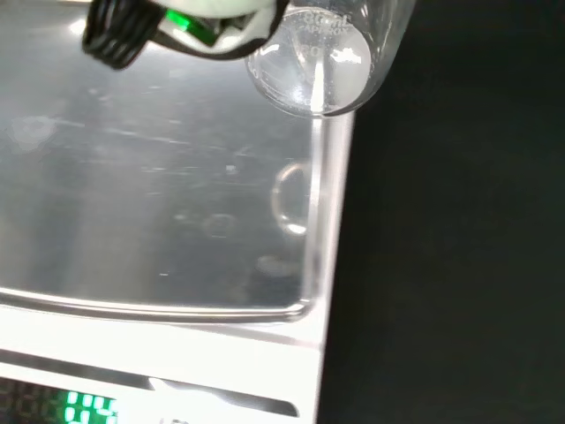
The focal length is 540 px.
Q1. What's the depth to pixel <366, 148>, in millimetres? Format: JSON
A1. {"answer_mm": 281}

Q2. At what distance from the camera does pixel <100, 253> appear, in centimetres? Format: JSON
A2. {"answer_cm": 22.7}

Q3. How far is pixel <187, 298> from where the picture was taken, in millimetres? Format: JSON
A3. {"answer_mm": 219}

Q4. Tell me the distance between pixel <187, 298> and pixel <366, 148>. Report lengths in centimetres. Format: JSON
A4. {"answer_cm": 12.3}

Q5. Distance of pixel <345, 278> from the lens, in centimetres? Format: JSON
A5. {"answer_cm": 26.7}

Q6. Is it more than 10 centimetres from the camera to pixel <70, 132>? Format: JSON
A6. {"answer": true}

